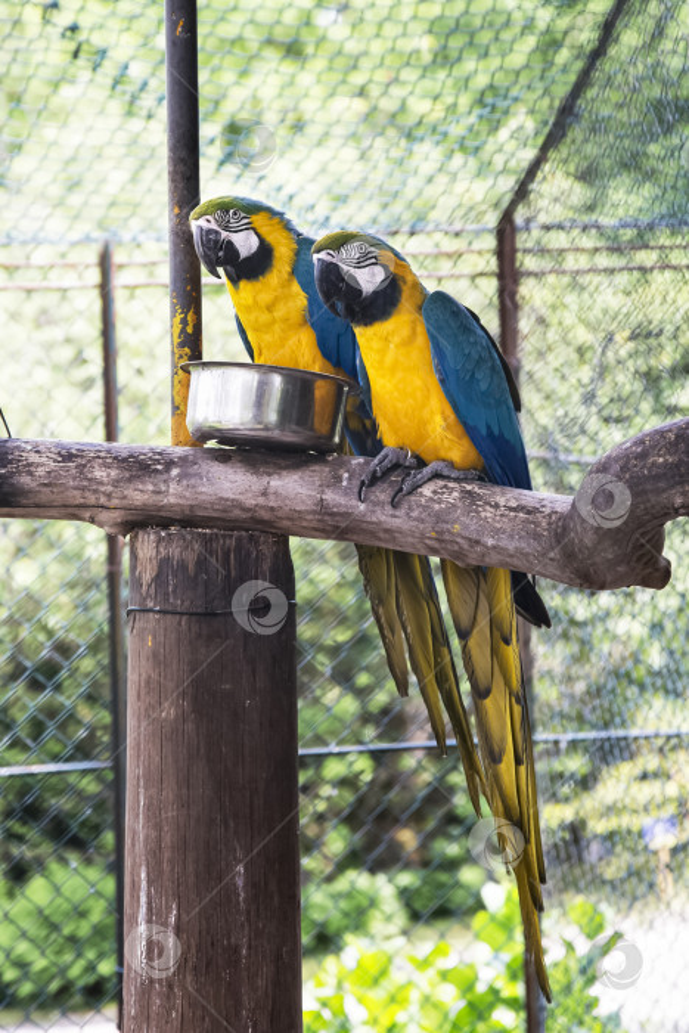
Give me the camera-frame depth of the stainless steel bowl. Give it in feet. Maybe 4.7 ft.
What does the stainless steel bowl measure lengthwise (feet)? Around 0.5 ft, longest side.
